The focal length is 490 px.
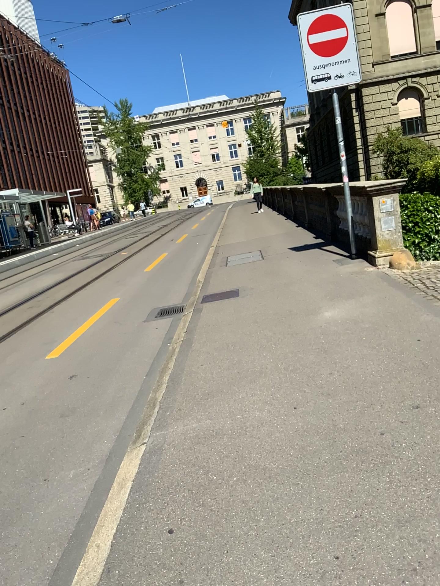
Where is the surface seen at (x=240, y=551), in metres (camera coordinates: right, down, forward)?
(0.08, 1.03, 1.94)

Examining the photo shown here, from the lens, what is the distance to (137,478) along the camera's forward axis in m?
2.61

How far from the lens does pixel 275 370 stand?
360 centimetres

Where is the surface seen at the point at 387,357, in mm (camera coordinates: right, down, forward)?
(1179, 467, 3480)

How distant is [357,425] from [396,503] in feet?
2.14

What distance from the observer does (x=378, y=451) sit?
2.40 m

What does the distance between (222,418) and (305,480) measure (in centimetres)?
86

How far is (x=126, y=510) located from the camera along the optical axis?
2361 millimetres

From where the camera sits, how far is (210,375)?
3736 millimetres

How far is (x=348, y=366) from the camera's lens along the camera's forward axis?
344 centimetres

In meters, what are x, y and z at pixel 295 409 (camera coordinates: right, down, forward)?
(0.45, 0.72, 2.99)

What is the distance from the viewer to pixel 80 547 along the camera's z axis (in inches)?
89.1

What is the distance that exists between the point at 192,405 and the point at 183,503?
104 cm

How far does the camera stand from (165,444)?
291 centimetres

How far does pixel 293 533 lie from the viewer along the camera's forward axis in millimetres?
1975
